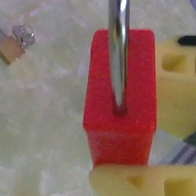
Q1. Please estimate how far point <48, 173> lies from the brass padlock seen at <5, 46>.
A1. 5.5 inches

Q2. What's the length of the vector from point <70, 89> to point <115, 104>?
A2. 11.4 inches

Q3. Point <115, 104> or the brass padlock seen at <5, 46>: which one is farther away from the camera?
A3. the brass padlock seen at <5, 46>

Q4. From where this photo was taken, how far away is point <113, 41>?
A4. 2.9 inches

Q5. Estimate the real-world distance between point <66, 73> and point <113, 41>.
A5. 12.2 inches

Q6. If I'm looking through this camera, how far away is point <48, 173>?
A6. 12.4 inches

Q7. Please tell me whether point <31, 154> or point <138, 36> is farther from the camera.
A7. point <31, 154>

Q8. Depth to point <66, 73>, please.
A8. 14.9 inches

